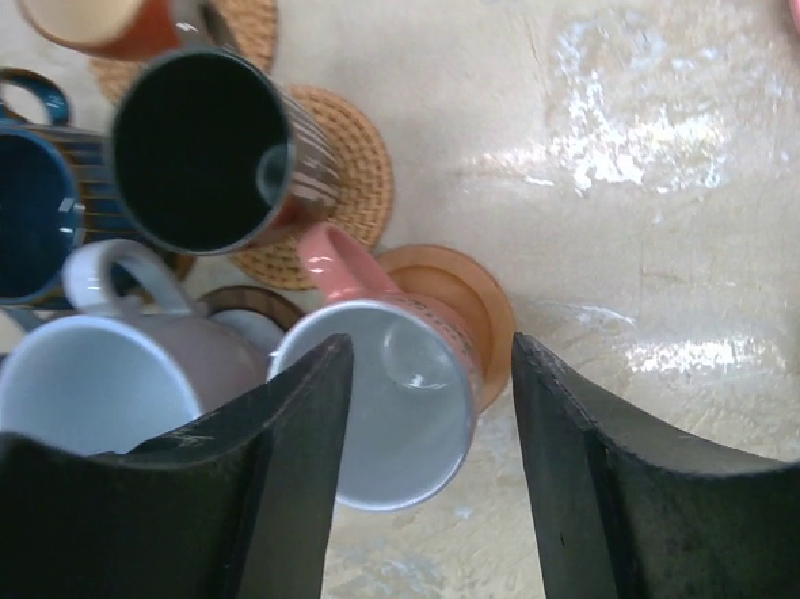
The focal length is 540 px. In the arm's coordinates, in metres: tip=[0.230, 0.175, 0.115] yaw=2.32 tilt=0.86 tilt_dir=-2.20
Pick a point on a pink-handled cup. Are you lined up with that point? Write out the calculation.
Pink-handled cup: at (416, 377)
Going straight down, the gripper lands at: (440, 340)
Gap right in the picture: about -0.027 m
Gap up in the picture: about -0.029 m
Picture right, in the arm's axes = (cos(yaw), sin(yaw)) = (cos(2.32), sin(2.32)) = (-0.681, 0.732)
Picture up, in the arm's axes = (-sin(yaw), cos(yaw)) = (-0.732, -0.681)
Move = gap right * picture right + gap up * picture up = -0.027 * (-0.681, 0.732) + (-0.029) * (-0.732, -0.681) = (0.040, 0.000) m
Target = tip + move = (0.230, 0.175) + (0.040, 0.000) = (0.270, 0.175) m
Distance to move = sqrt(0.040^2 + 0.000^2) = 0.040 m
Lined up (within 0.02 m)? 0.040 >= 0.02, so no
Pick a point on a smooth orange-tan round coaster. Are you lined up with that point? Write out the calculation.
Smooth orange-tan round coaster: at (441, 274)
Going straight down, the gripper lands at: (440, 340)
Gap right in the picture: about -0.018 m
Gap up in the picture: about 0.018 m
Picture right, in the arm's axes = (cos(yaw), sin(yaw)) = (cos(2.32), sin(2.32)) = (-0.681, 0.732)
Picture up, in the arm's axes = (-sin(yaw), cos(yaw)) = (-0.732, -0.681)
Move = gap right * picture right + gap up * picture up = -0.018 * (-0.681, 0.732) + 0.018 * (-0.732, -0.681) = (-0.001, -0.025) m
Target = tip + move = (0.230, 0.175) + (-0.001, -0.025) = (0.229, 0.150) m
Distance to move = sqrt((-0.001)^2 + (-0.025)^2) = 0.025 m
Lined up (within 0.02 m)? 0.025 >= 0.02, so no
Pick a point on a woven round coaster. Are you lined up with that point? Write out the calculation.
Woven round coaster: at (362, 213)
Going straight down, the gripper lands at: (440, 340)
Gap right in the picture: about -0.056 m
Gap up in the picture: about 0.047 m
Picture right, in the arm's axes = (cos(yaw), sin(yaw)) = (cos(2.32), sin(2.32)) = (-0.681, 0.732)
Picture up, in the arm's axes = (-sin(yaw), cos(yaw)) = (-0.732, -0.681)
Move = gap right * picture right + gap up * picture up = -0.056 * (-0.681, 0.732) + 0.047 * (-0.732, -0.681) = (0.004, -0.073) m
Target = tip + move = (0.230, 0.175) + (0.004, -0.073) = (0.234, 0.102) m
Distance to move = sqrt(0.004^2 + (-0.073)^2) = 0.073 m
Lined up (within 0.02 m)? 0.073 >= 0.02, so no
